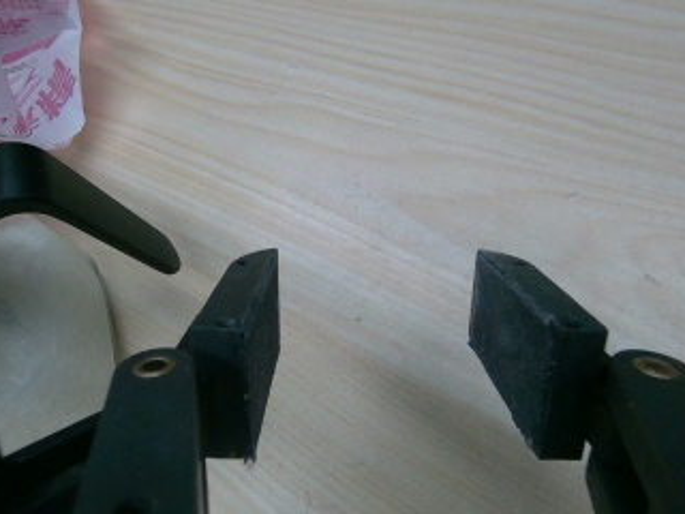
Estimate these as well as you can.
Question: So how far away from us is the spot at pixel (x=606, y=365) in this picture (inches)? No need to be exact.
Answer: About 3 in

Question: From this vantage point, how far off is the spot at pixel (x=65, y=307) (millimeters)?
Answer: About 144 mm

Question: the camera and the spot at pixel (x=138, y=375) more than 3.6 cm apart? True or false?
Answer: True

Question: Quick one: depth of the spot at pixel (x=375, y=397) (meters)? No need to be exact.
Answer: About 0.14 m

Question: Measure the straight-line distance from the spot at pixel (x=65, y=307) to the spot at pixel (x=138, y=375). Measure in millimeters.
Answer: About 98 mm

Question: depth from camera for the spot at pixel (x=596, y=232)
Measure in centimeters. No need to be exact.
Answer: About 15 cm

